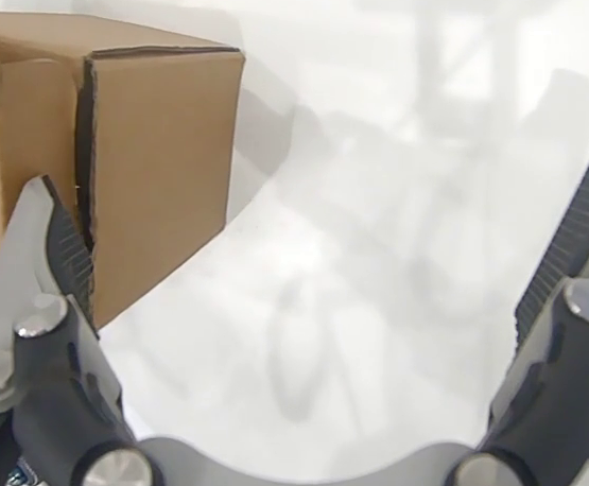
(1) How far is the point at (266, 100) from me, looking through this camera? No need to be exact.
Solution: 18 cm from the camera.
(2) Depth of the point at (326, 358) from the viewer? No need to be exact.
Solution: 22 cm.
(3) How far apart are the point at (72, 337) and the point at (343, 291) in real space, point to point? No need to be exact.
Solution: The distance is about 13 cm.
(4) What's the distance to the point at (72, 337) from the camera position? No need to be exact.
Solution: It's roughly 8 cm from the lens.
